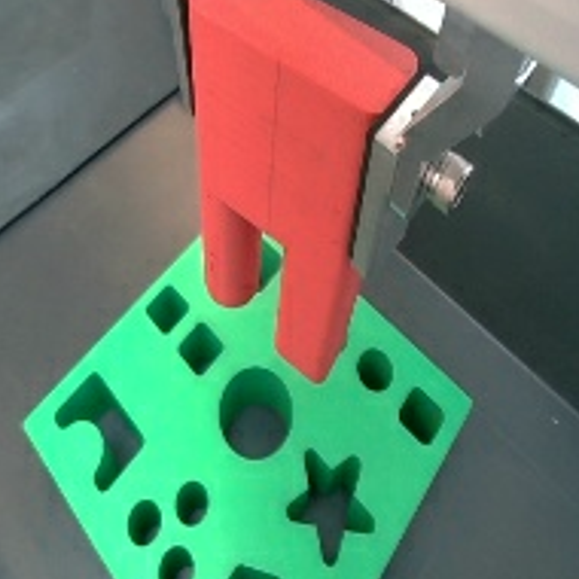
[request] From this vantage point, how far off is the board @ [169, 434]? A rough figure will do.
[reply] About 336 mm
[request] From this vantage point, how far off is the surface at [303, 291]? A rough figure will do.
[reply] About 151 mm
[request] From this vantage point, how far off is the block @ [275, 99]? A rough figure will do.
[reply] About 117 mm
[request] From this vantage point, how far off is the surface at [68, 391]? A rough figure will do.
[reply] About 345 mm
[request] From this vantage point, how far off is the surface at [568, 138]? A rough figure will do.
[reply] About 329 mm
